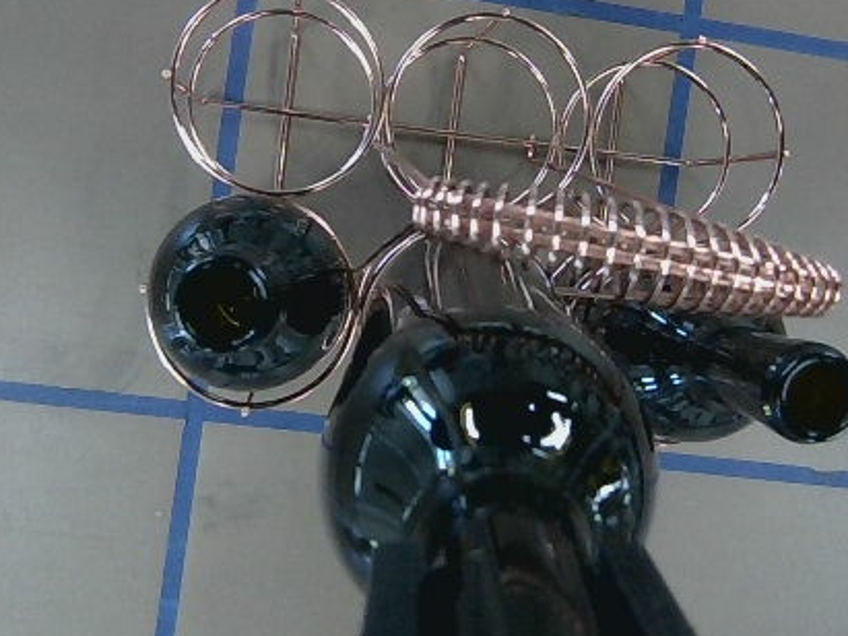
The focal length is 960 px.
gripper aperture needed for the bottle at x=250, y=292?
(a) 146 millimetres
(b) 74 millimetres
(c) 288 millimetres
b
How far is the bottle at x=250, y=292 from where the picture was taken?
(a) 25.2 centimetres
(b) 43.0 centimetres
a
